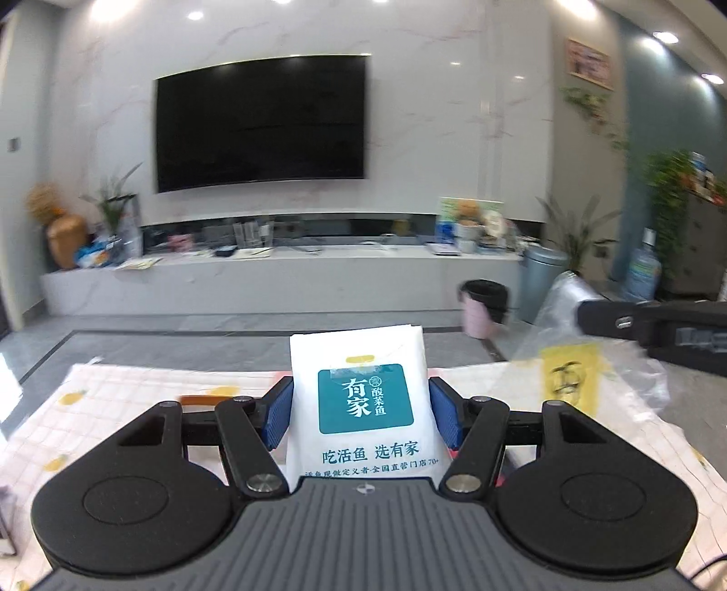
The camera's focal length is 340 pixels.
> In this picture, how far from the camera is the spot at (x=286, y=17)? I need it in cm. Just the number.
132.6
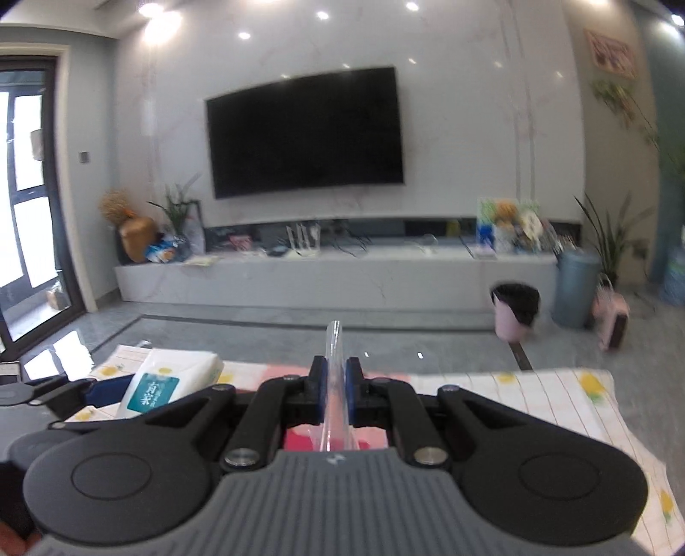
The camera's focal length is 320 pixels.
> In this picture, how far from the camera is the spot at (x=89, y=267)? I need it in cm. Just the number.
200.2
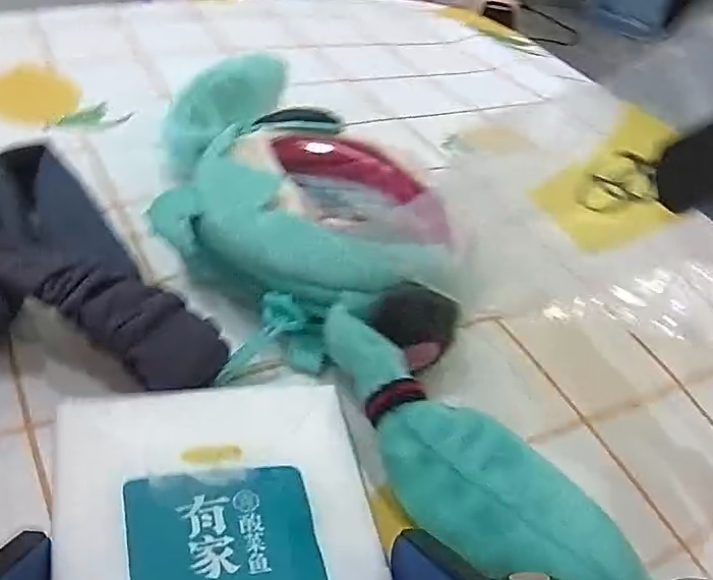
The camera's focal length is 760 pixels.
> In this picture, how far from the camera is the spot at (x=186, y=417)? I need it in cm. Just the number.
15.4
